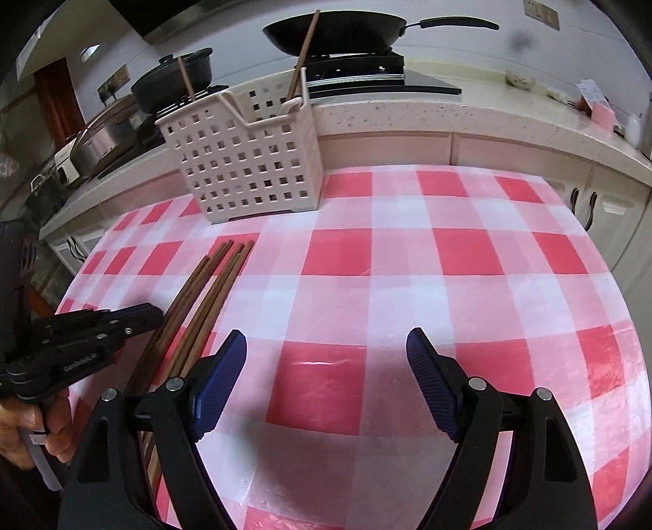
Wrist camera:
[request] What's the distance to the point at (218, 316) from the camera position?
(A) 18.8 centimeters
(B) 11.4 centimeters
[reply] A
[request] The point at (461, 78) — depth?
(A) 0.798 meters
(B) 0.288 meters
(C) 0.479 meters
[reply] C
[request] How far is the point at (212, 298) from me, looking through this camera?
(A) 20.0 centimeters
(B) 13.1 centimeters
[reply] A
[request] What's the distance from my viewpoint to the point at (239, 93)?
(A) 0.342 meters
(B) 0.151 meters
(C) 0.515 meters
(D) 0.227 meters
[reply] D
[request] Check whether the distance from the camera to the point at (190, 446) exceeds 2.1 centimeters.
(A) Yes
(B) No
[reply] A
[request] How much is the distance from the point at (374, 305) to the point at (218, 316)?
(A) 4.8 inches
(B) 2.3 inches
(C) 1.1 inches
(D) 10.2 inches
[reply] A
